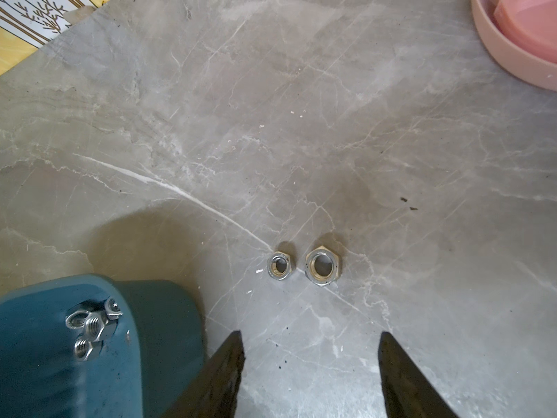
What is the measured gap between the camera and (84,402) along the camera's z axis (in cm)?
24.0

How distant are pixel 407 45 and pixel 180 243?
9.68 inches

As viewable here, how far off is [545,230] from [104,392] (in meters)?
0.367

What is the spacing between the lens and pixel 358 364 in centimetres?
15.5

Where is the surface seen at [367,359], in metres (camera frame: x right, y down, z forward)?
(0.061, 0.095, 0.153)

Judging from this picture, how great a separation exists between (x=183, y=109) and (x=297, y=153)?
0.440 feet

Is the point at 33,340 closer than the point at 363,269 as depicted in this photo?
No

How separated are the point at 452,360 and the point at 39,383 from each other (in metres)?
0.327

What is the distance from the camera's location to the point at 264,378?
178 millimetres

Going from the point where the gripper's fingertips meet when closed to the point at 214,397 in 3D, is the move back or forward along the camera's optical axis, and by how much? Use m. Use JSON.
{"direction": "back", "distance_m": 0.023}

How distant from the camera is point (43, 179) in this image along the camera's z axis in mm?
318

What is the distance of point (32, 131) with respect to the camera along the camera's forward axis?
0.341 metres

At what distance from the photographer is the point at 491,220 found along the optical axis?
137 mm

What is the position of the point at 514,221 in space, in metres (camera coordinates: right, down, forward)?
(0.148, 0.007, 0.132)

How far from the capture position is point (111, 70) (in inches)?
11.89

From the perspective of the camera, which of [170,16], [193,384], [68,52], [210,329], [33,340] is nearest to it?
[193,384]

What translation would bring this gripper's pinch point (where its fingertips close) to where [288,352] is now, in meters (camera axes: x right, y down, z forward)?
(-0.003, 0.048, 0.080)

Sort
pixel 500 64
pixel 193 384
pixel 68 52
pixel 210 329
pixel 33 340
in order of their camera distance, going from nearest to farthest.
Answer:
pixel 193 384 < pixel 500 64 < pixel 210 329 < pixel 33 340 < pixel 68 52

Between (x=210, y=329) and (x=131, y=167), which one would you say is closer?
(x=210, y=329)

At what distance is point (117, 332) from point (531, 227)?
336 mm

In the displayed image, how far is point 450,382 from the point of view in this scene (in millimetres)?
134

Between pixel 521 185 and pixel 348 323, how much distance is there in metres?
0.140

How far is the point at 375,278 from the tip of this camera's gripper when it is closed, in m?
0.086

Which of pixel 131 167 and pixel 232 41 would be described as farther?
pixel 131 167

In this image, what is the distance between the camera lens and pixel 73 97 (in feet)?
1.053

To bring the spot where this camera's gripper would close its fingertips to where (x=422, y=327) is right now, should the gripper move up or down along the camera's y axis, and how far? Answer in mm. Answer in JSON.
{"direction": "down", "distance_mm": 21}

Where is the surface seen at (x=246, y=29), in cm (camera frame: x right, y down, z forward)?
(-3.0, -16.4, 23.6)
